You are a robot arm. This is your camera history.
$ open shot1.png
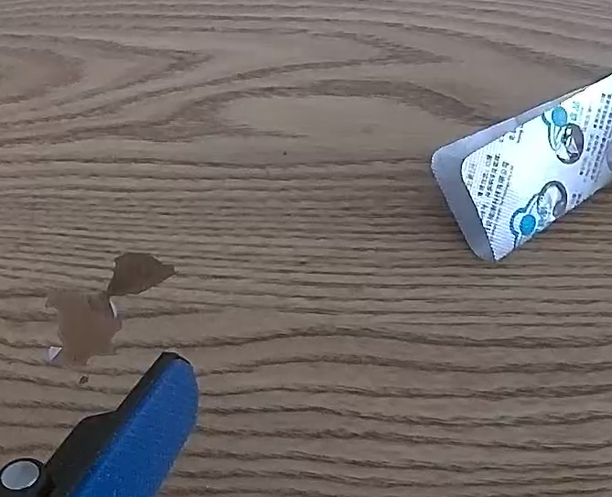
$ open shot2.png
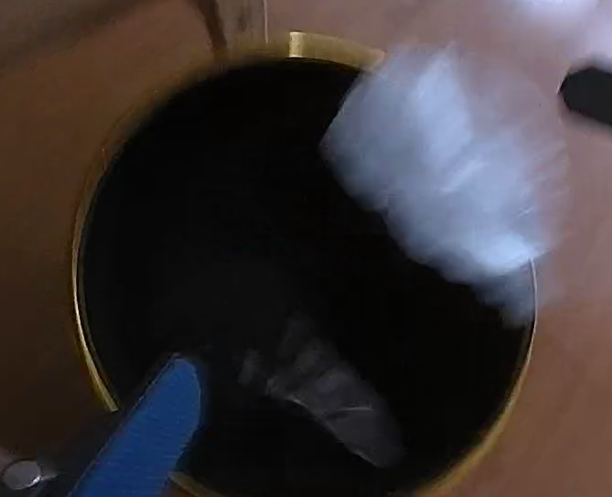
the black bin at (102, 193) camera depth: 27.1 centimeters
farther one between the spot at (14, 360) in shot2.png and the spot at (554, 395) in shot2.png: the spot at (554, 395) in shot2.png
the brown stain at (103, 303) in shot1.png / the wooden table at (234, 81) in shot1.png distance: 9.6 centimeters
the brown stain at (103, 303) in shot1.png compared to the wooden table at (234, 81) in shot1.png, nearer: the brown stain
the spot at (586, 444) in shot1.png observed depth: 13.0 centimeters
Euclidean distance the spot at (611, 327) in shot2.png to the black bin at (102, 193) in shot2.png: 60.8 centimeters
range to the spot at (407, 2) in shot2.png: 70.6 centimeters
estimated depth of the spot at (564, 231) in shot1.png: 16.4 centimeters
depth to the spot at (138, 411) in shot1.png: 8.5 centimeters
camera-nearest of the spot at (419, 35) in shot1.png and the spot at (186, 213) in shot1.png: the spot at (186, 213) in shot1.png
